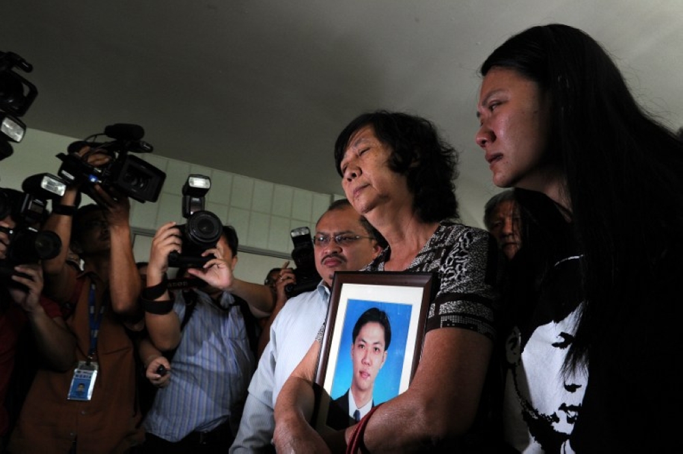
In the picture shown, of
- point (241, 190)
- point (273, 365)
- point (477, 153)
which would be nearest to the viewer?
point (273, 365)

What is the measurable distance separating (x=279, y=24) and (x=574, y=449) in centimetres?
238

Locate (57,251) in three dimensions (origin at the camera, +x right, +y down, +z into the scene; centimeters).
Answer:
(-89, 8, 159)

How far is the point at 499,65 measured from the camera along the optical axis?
2.68 ft

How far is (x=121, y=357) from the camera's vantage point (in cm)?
180

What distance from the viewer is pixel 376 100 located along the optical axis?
10.2ft

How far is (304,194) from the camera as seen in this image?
4770 mm

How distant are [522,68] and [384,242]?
0.58 metres

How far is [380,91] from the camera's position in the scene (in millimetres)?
2992

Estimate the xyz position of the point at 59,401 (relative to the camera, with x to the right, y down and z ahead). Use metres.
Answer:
(-0.91, 0.57, 1.64)

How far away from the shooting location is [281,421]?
828 millimetres

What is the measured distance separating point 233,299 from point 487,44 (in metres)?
1.75

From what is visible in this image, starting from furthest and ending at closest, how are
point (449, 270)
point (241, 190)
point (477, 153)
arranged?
1. point (241, 190)
2. point (477, 153)
3. point (449, 270)

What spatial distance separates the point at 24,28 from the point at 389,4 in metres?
1.91

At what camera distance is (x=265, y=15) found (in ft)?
8.05

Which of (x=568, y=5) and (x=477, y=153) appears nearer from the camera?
(x=568, y=5)

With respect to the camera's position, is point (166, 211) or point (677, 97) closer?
point (677, 97)

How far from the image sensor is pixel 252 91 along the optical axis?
3080 mm

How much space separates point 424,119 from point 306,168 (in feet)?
10.0

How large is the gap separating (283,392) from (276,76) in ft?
7.69

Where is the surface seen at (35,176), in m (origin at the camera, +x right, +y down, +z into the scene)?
(-1.00, -0.17, 1.66)

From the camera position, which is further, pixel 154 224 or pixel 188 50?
pixel 154 224

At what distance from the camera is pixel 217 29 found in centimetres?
257
